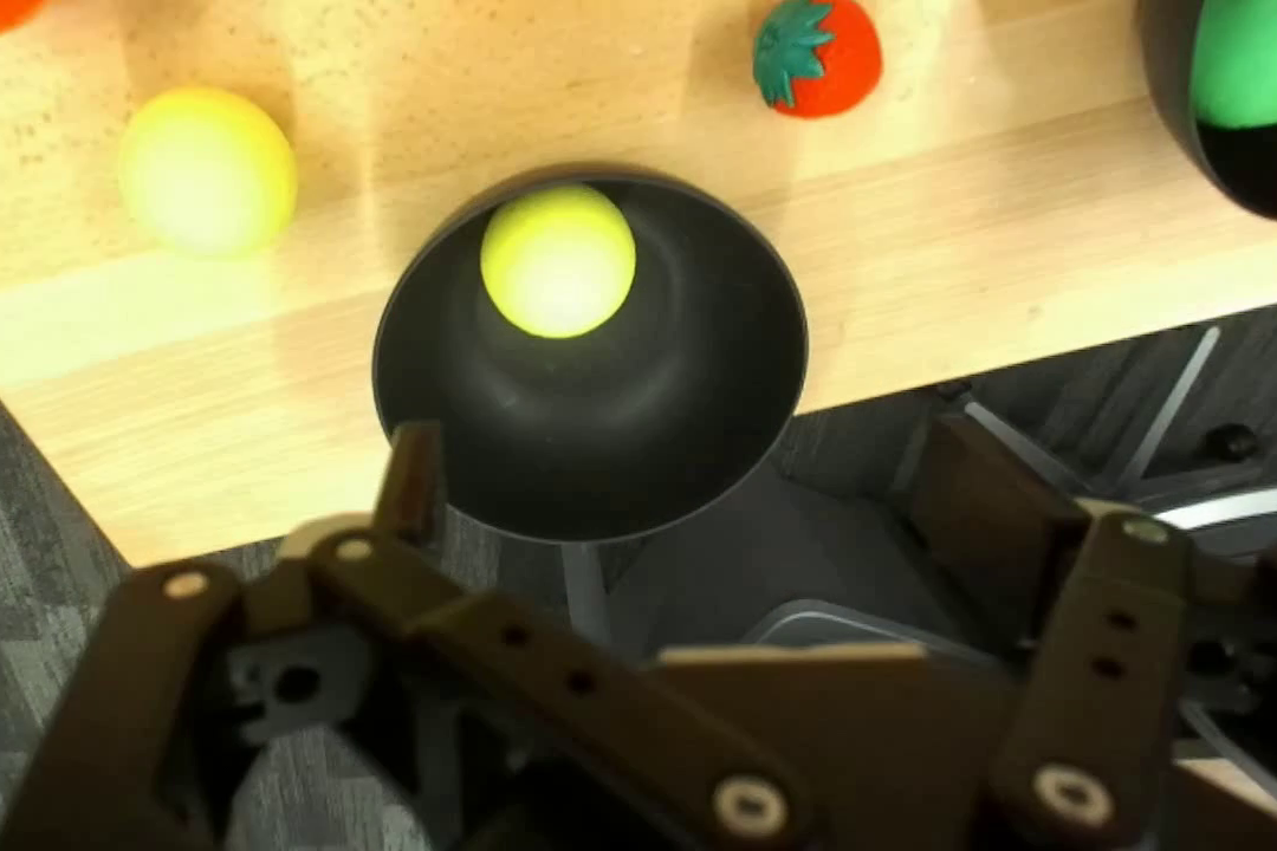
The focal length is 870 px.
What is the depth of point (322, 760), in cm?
198.6
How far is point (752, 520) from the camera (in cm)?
149.3
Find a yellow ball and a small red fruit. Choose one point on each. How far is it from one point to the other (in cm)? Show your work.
Yellow ball: pixel (559, 261), depth ≈ 31.4 cm
Small red fruit: pixel (841, 62), depth ≈ 29.3 cm
Gap in the image plane ≈ 11.4 cm
Depth gap = 31.4 - 29.3 = 2.1 cm
Distance = sqrt(gap in the image plane^2 + depth gap^2) = sqrt(11.4^2 + 2.1^2) = 11.6 cm
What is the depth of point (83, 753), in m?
0.079
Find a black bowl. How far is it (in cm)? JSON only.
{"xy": [613, 474], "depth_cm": 40.1}
